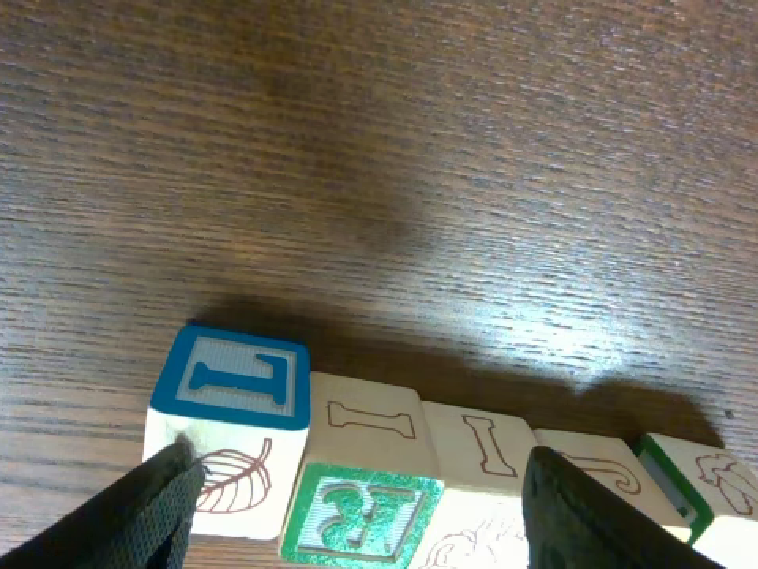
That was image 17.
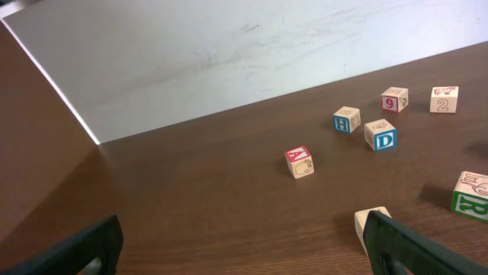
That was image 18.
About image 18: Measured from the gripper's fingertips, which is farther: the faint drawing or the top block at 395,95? The top block.
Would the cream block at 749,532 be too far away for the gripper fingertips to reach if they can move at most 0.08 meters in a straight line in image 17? Yes.
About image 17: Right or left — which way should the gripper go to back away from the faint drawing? Left.
